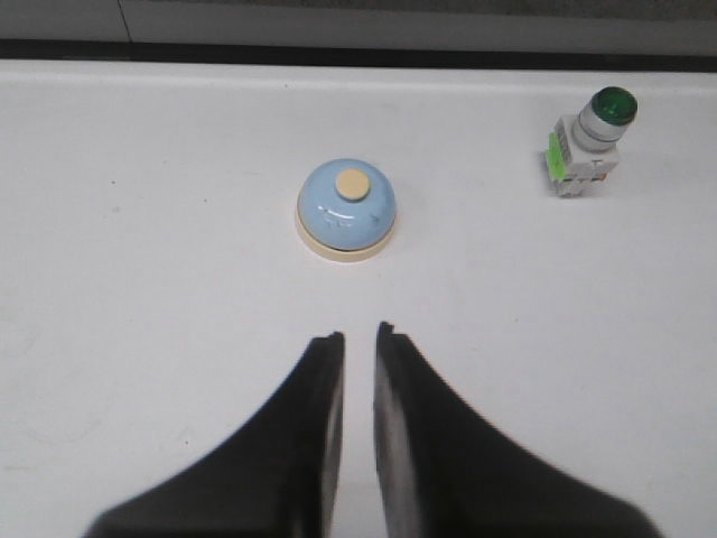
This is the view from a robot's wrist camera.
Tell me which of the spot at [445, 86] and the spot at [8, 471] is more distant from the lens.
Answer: The spot at [445, 86]
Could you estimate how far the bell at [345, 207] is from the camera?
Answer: Roughly 316 millimetres
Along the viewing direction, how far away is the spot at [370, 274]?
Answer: Roughly 337 millimetres
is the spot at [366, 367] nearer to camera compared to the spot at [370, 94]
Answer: Yes
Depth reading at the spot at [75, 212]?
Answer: Roughly 329 millimetres
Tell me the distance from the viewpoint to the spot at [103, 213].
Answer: Roughly 331 millimetres
